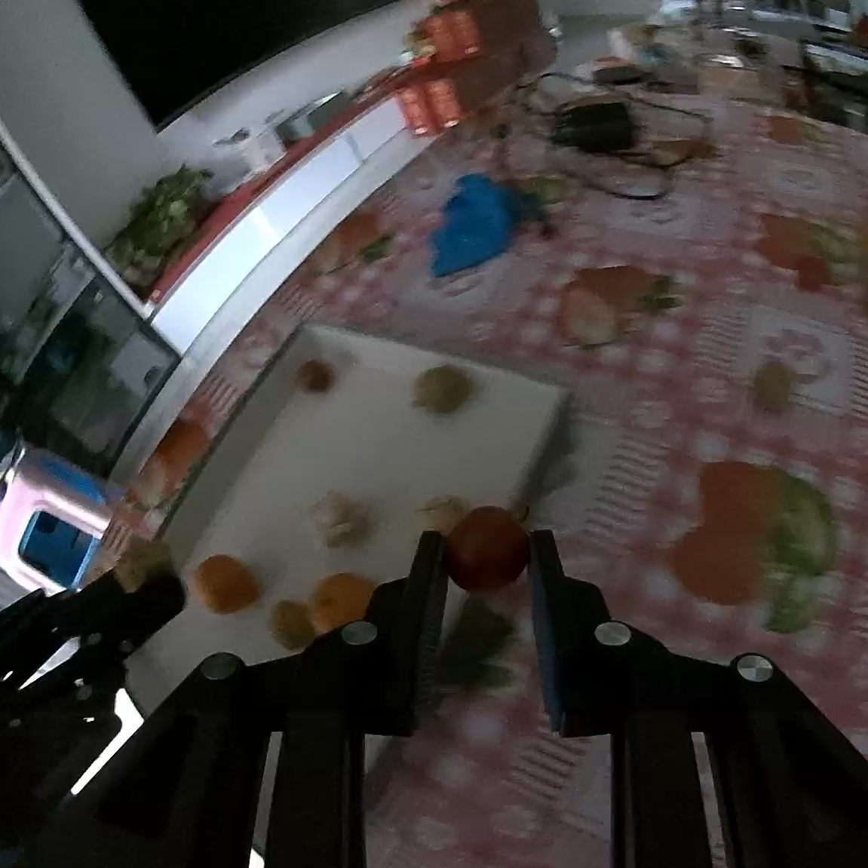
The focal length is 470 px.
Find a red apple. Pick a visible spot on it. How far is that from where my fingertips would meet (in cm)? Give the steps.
Where the fingertips would meet: pixel (491, 553), depth ≈ 12.9 cm
Red apple: pixel (486, 550), depth ≈ 11.9 cm
Forward = object depth - fingertip depth = 11.9 - 12.9 = -1.0 cm
Right of the fingertips ≈ -0.1 cm
Down from the fingertips ≈ -0.4 cm
Total distance = √(forward² + right² + down²) = √((-1.0)² + (-0.1)² + (-0.4)²) = 1.1 cm
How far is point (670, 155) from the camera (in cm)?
38.4
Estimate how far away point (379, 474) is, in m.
0.27
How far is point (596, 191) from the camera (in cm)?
37.2
